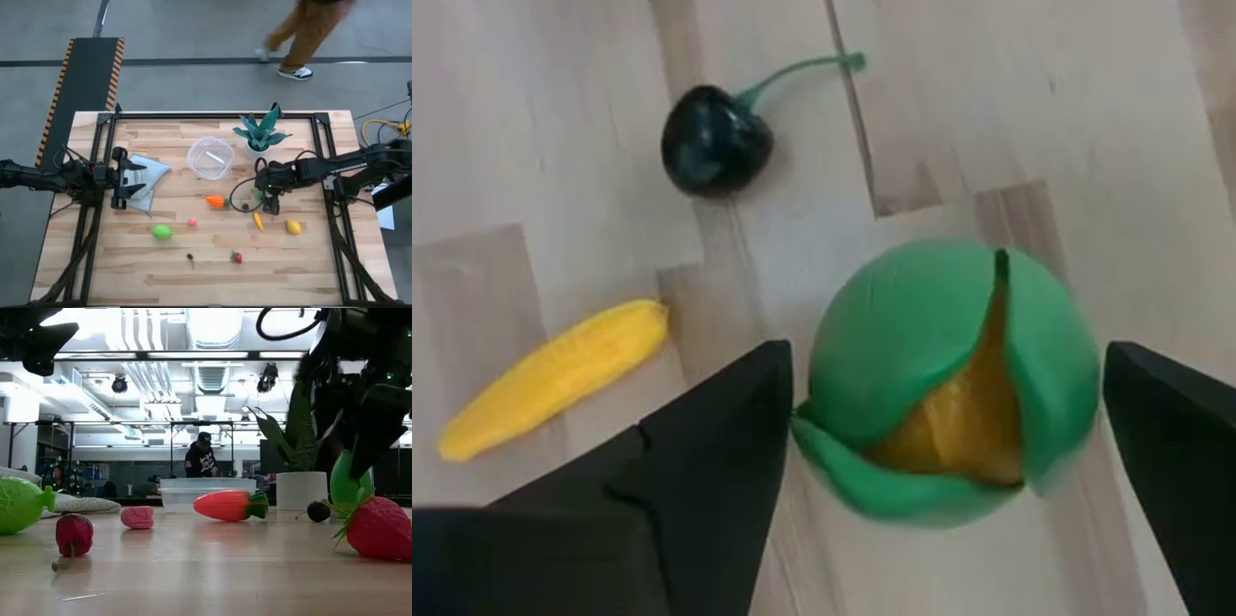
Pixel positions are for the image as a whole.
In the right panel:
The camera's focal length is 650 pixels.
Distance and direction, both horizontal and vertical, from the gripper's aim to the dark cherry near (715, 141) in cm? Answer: 5.2 cm to the left, 3.1 cm up
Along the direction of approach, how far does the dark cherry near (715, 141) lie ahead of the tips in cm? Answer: 4.6 cm
